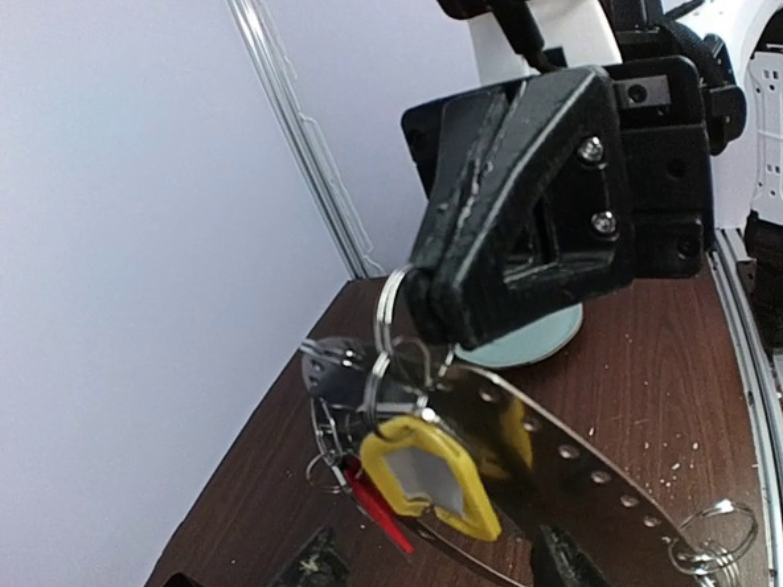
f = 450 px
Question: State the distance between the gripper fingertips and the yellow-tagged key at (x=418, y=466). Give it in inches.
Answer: 1.1 inches away.

